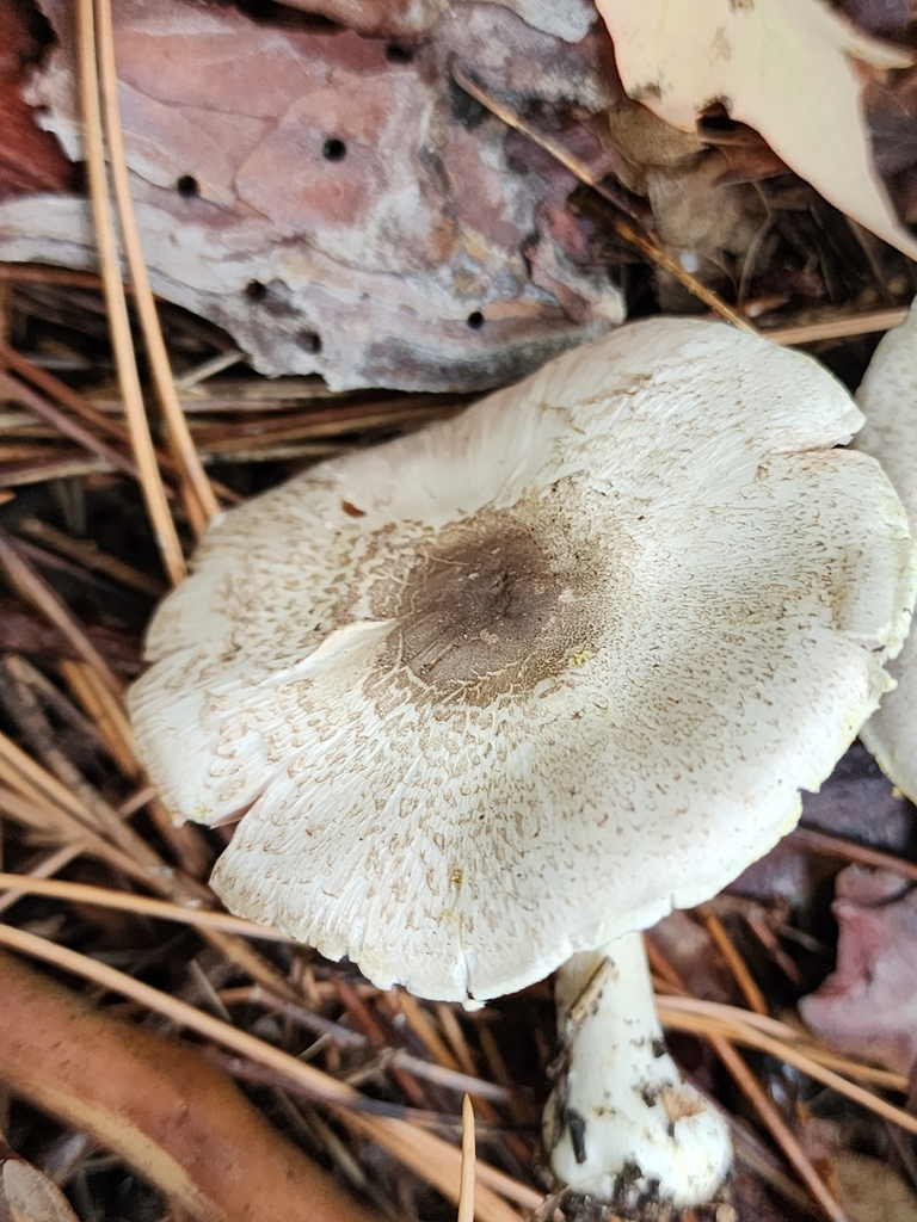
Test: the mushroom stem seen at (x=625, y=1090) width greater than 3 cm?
No
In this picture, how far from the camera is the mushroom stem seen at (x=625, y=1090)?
14.8 cm
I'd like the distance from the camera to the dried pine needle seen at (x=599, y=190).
15.8 cm
